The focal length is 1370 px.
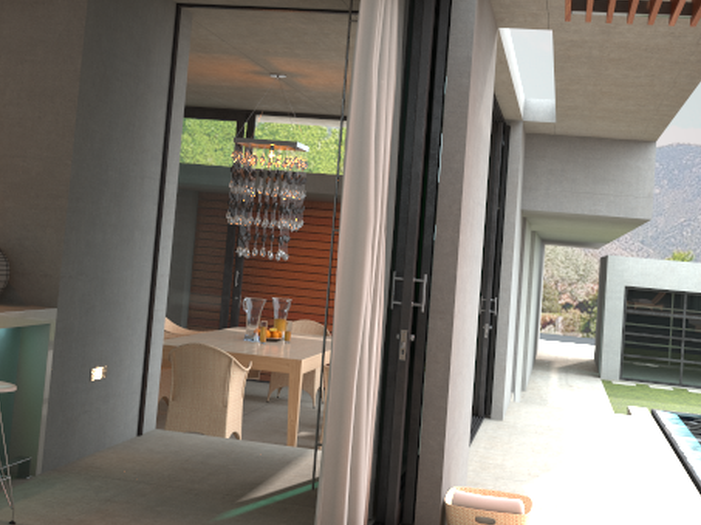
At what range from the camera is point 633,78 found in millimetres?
11330

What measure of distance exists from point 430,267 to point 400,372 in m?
0.59

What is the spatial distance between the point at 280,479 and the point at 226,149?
29.2 ft

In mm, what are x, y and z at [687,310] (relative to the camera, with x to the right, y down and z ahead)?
(7489, 1000, 32027)

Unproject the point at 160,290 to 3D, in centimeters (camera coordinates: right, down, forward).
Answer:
(-132, 20, 949)

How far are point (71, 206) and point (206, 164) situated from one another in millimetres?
9133

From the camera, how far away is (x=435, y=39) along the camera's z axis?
24.6 feet

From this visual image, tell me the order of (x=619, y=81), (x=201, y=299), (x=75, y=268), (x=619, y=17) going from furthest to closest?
(x=201, y=299) → (x=619, y=81) → (x=619, y=17) → (x=75, y=268)

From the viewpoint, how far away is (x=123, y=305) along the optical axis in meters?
8.69

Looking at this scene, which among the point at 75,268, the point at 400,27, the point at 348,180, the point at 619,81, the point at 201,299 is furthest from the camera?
the point at 201,299

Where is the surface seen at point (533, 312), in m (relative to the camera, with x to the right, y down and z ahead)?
(3.72, 0.97, 29.08)

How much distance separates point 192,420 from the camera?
34.3ft

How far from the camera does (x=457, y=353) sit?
7636 mm

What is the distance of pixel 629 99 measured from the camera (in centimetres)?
1277

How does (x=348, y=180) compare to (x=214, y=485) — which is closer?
(x=348, y=180)

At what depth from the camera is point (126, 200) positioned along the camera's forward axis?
8548 millimetres

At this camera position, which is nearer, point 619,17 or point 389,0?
point 389,0

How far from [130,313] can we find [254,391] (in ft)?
22.2

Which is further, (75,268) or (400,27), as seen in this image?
(75,268)

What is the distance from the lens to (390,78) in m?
6.81

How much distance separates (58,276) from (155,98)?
188 cm

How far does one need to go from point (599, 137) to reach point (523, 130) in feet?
3.60

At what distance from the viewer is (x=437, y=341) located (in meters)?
7.21
